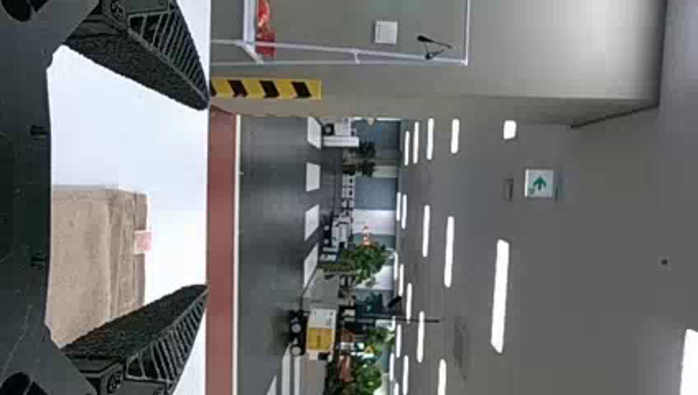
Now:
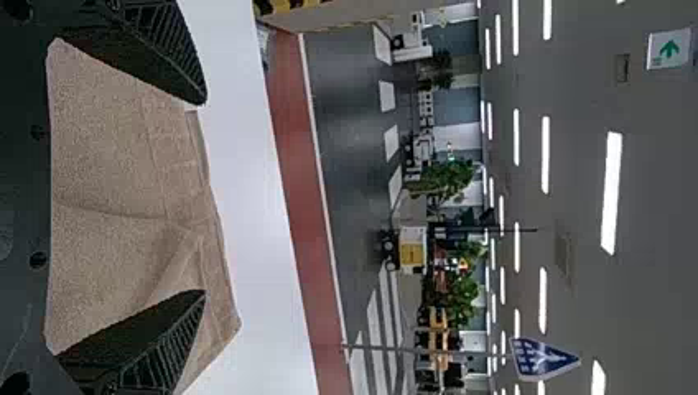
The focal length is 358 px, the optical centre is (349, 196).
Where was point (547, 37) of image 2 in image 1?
[454, 151]
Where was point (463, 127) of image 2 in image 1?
[380, 213]
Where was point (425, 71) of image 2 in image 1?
[351, 157]
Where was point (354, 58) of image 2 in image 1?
[286, 138]
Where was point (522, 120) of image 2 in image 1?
[432, 216]
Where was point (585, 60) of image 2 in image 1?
[482, 176]
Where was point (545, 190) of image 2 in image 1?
[447, 284]
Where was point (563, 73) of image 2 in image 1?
[466, 183]
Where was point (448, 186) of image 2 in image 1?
[361, 270]
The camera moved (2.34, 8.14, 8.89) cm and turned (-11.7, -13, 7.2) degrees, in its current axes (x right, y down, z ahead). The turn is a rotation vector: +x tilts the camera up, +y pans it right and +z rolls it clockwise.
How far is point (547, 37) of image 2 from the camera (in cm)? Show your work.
In image 1: (454, 151)
Lens distortion: small
With the camera's turn undone = (454, 151) rotated by (11.7, 13, -7.2) degrees = (547, 44)
Disparity in y = 44 − 37 = 7 px, too small to triangulate
Depth by eye ≈ 540.6 cm
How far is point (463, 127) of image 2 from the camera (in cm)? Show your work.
In image 1: (380, 213)
Lens distortion: small
With the camera's turn undone = (380, 213) rotated by (11.7, 13, -7.2) degrees = (463, 129)
Disparity in y = 129 − 127 = 2 px, too small to triangulate
Depth by eye ≈ 1182.1 cm
